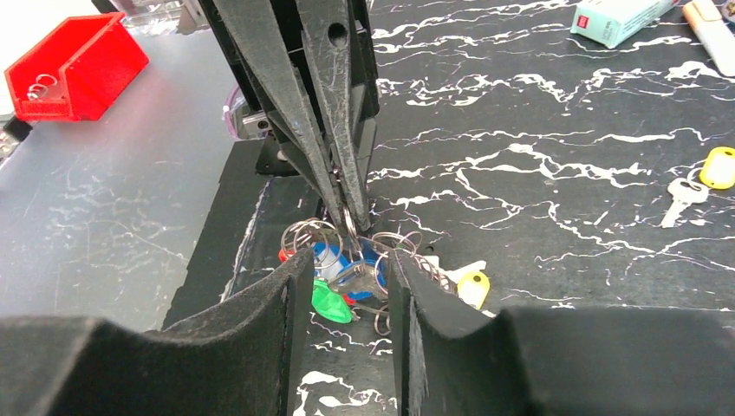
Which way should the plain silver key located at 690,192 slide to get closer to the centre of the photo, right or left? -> Left.
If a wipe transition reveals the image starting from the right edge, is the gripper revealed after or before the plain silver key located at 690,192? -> After.
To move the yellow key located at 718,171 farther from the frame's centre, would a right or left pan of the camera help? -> Left.
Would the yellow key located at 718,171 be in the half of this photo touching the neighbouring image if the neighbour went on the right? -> Yes.
